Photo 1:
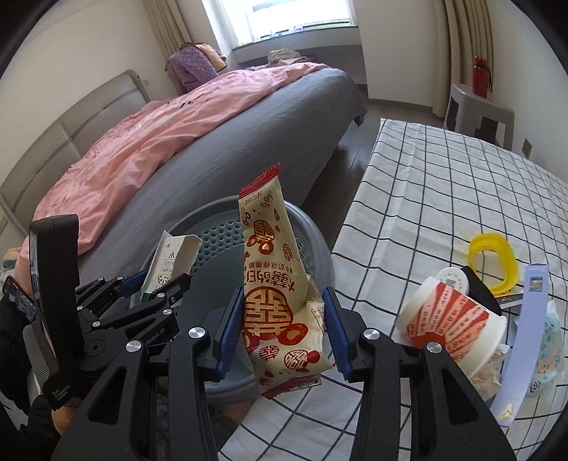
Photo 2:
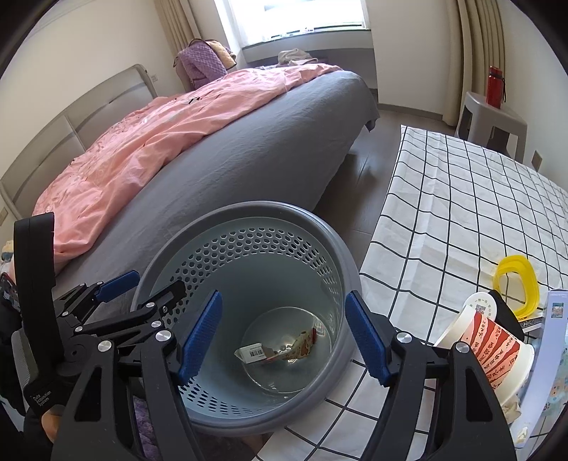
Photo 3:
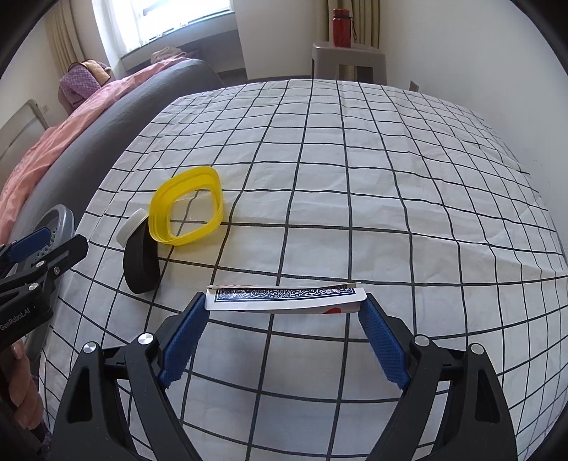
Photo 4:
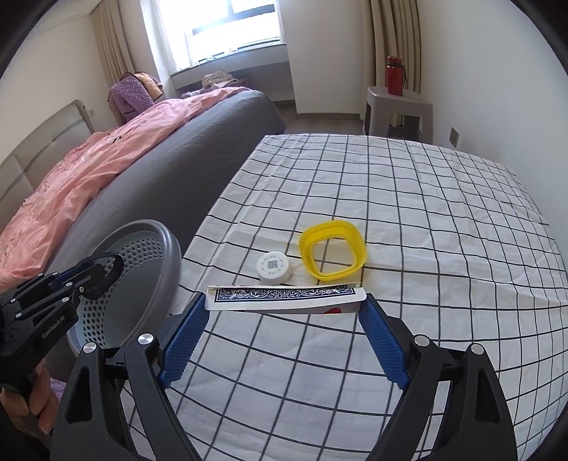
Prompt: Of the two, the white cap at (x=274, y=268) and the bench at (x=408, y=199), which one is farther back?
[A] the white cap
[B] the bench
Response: B

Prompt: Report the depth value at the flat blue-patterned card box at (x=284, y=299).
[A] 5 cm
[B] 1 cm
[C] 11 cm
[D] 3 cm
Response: C

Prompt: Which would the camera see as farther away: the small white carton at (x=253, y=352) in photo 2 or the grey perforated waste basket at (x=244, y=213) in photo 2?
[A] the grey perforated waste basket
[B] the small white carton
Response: B

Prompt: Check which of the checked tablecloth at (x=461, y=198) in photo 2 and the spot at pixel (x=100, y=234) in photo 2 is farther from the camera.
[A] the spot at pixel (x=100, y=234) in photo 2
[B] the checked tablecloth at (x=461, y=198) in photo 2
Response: A

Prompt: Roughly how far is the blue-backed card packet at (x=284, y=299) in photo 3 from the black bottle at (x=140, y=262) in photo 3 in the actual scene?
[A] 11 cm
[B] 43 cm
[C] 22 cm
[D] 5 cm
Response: A

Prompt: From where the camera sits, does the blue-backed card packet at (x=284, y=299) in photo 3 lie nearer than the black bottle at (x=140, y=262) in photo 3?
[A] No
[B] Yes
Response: B

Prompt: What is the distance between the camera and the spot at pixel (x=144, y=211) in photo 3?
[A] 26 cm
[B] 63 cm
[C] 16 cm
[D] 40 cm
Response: C

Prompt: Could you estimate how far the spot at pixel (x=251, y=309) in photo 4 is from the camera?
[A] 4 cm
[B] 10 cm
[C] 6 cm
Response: B

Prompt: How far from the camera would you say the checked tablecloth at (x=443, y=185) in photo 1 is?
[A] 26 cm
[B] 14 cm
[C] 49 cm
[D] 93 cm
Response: A

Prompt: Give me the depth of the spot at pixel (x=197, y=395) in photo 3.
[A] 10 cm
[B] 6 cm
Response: A

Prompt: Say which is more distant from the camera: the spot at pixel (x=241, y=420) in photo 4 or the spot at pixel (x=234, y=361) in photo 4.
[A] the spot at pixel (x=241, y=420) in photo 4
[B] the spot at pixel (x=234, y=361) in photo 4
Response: B

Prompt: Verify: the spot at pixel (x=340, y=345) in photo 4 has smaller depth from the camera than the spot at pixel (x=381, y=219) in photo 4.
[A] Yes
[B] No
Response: A

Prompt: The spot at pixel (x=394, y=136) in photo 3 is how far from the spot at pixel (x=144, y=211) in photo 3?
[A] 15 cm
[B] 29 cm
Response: B

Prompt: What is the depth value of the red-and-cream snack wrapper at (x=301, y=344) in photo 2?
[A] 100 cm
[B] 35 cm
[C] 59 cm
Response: B

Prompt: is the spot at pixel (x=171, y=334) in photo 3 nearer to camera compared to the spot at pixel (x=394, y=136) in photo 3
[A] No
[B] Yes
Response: B

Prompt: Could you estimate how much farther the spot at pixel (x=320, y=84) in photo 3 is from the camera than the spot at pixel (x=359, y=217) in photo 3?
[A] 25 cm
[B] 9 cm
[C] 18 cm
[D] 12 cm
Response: C

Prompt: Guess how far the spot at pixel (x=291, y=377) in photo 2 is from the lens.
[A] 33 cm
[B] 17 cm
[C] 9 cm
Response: A

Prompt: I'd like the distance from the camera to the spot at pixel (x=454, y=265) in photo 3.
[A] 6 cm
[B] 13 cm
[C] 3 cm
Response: B

